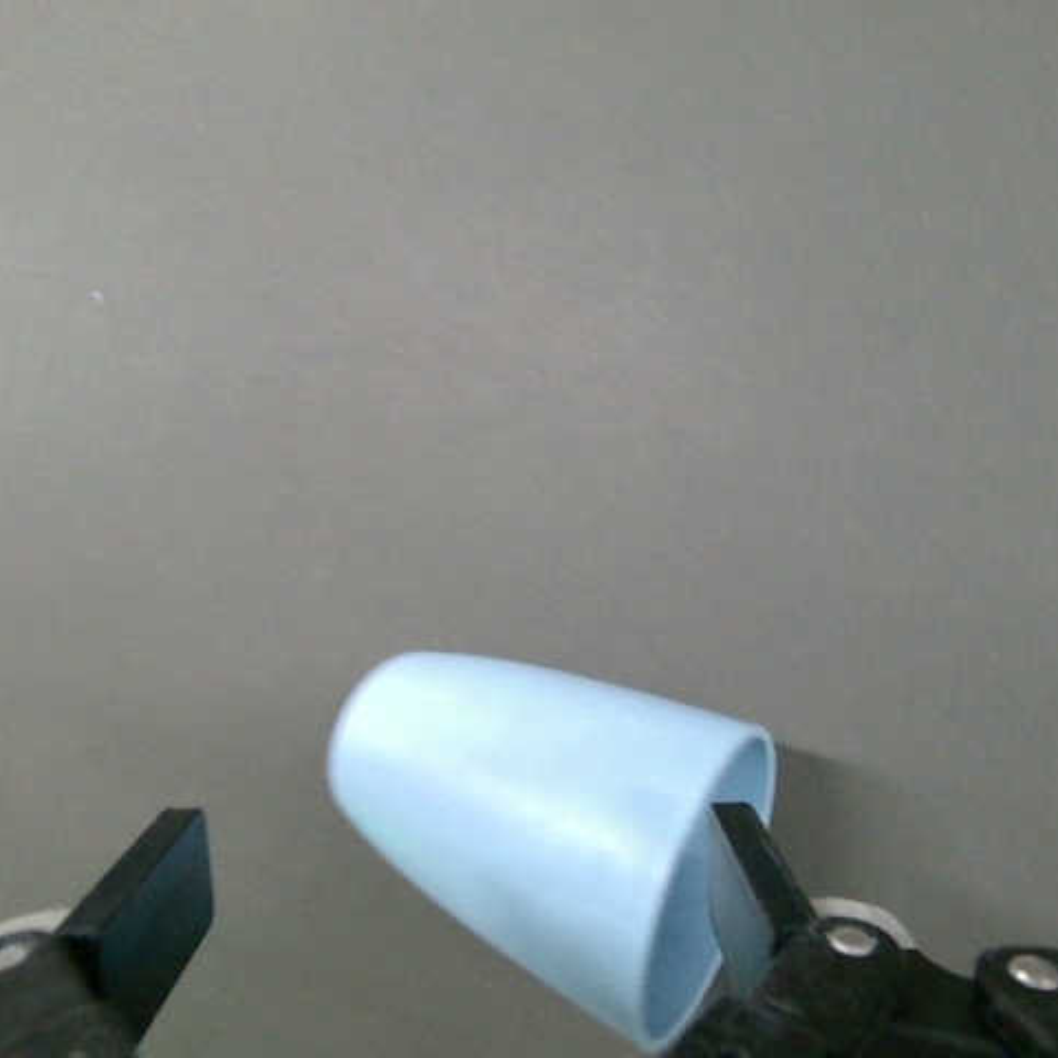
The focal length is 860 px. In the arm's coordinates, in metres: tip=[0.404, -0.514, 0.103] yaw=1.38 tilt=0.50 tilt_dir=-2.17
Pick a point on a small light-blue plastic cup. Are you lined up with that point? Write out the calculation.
Small light-blue plastic cup: pixel (541, 799)
Where the gripper would land: (519, 833)
Gap right in the image ≈ 0.004 m
Gap up in the image ≈ 0.007 m
Image right, in the arm's axes = (cos(yaw), sin(yaw)) = (cos(1.38), sin(1.38)) = (0.190, 0.982)
Image up, in the arm's axes = (-sin(yaw), cos(yaw)) = (-0.982, 0.190)
Move = gap right × image right + gap up × image up = 0.004 × (0.190, 0.982) + 0.007 × (-0.982, 0.190) = (-0.006, 0.005) m
Goal = tip + move = (0.404, -0.514) + (-0.006, 0.005) = (0.398, -0.509) m
Distance to move = √((-0.006)² + 0.005²) = 0.008 m
Lined up (within 0.02 m)? 0.008 < 0.02, so yes
